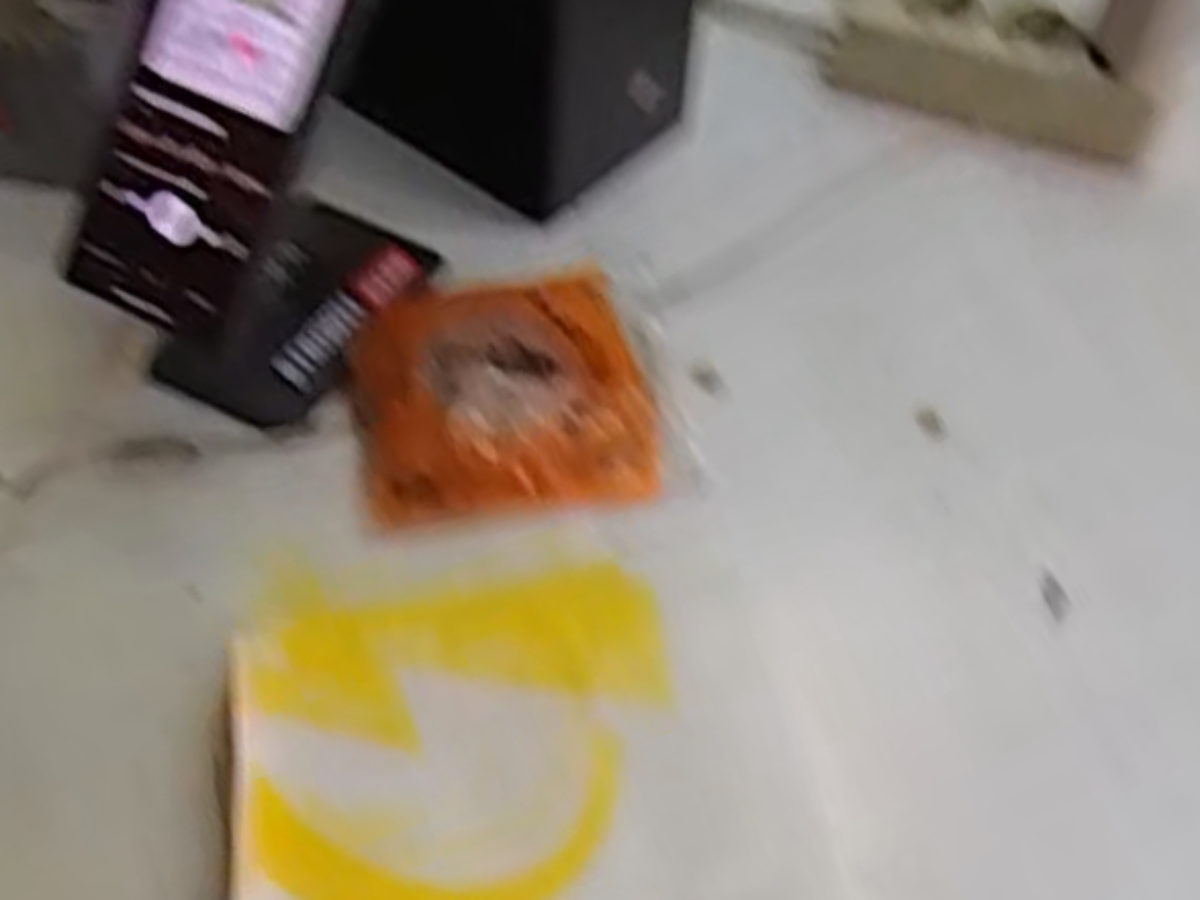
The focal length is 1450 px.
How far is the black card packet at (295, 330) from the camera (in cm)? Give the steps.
Edges: (376, 225), (210, 410)
True span ≈ 10.8 cm
Span in pixels = √((376 − 210)² + (410 − 225)²) = 249 px
Distance = focal length × true span ÷ span in pixels = 1450 × 10.8 ÷ 249 = 62.9 cm
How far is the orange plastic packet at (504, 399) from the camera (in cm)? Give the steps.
Edges: (351, 419), (654, 385)
True span ≈ 12.3 cm
Span in pixels = √((654 − 351)² + (419 − 385)²) = 305 px
Distance = focal length × true span ÷ span in pixels = 1450 × 12.3 ÷ 305 = 58.5 cm
